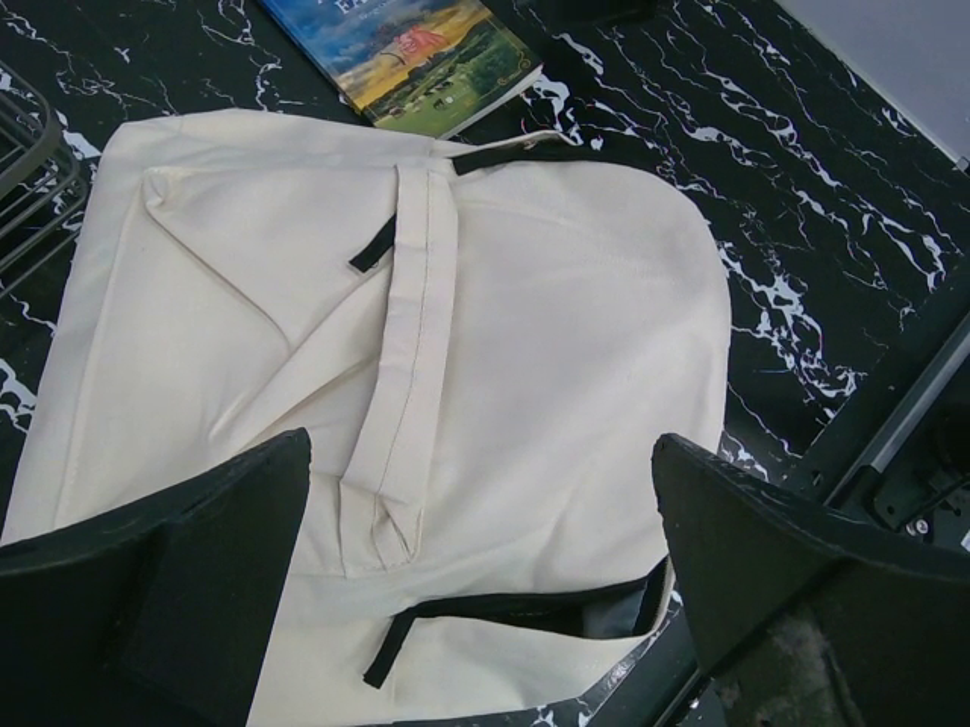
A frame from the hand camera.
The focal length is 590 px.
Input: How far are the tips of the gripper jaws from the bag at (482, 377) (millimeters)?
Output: roughly 182 millimeters
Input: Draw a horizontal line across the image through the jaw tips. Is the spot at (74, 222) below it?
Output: No.
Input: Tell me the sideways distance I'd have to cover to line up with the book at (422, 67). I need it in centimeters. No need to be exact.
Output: Maybe 5 centimeters left.
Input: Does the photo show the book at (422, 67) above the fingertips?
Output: Yes.
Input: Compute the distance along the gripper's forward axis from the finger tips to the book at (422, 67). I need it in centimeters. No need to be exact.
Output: Close to 41 centimeters.
